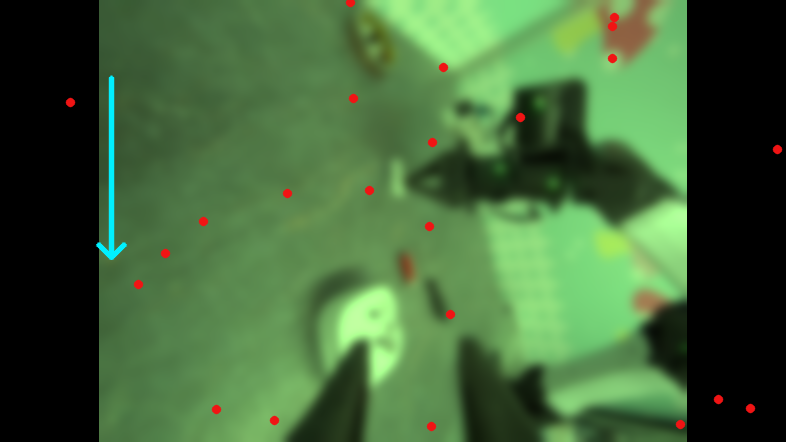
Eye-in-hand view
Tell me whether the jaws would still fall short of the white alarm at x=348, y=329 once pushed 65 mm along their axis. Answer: Yes.
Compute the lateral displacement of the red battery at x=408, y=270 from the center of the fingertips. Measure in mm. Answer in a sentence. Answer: I'd say 4 mm to the left.
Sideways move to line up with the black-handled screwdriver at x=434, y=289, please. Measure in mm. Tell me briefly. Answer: Should be 42 mm to the right.
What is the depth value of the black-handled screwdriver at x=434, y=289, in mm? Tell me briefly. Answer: 431 mm, roughly.
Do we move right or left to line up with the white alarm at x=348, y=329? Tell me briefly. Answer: Left, as far as I can tell.
